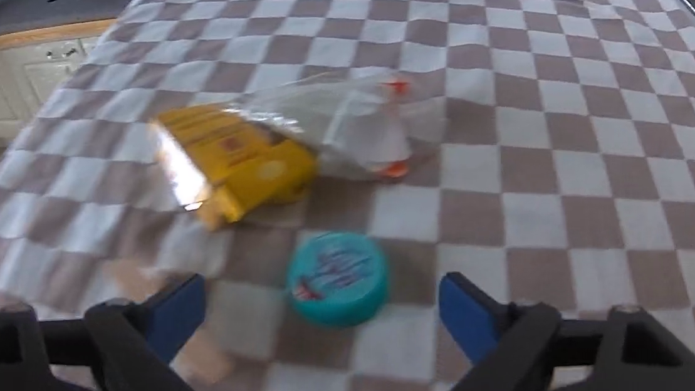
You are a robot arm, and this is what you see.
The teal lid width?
I'd estimate 4.8 centimeters.

